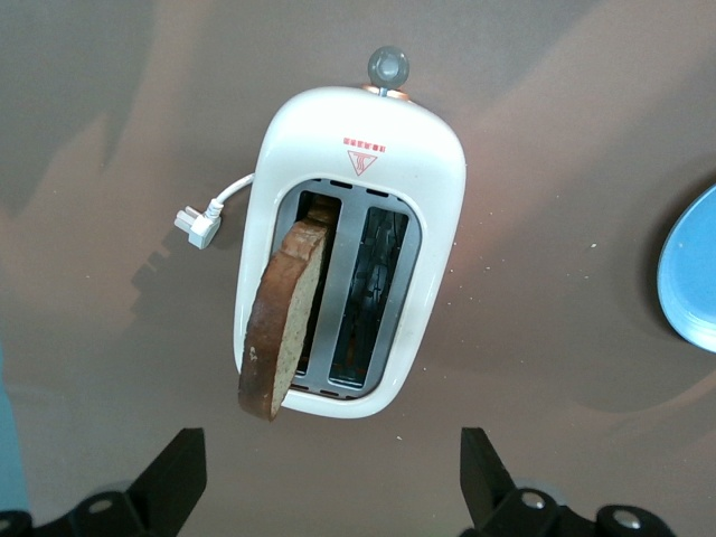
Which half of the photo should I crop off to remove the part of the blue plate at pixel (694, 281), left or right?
Right.
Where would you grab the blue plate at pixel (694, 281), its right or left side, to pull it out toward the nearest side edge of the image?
Right.
